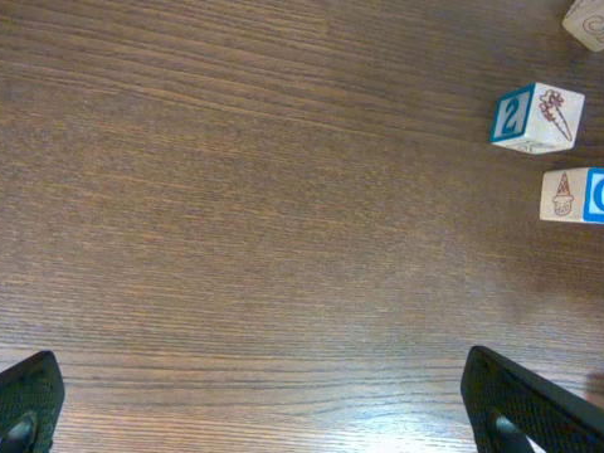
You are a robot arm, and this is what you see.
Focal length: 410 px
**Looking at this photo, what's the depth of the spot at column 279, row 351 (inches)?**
9.4

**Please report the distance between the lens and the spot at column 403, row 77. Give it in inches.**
9.7

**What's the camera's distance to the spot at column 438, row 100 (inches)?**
9.9

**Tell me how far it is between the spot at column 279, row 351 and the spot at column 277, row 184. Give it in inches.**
3.8

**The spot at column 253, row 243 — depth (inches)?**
9.1

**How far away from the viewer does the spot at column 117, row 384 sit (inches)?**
8.6

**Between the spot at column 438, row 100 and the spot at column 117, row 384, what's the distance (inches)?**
9.8

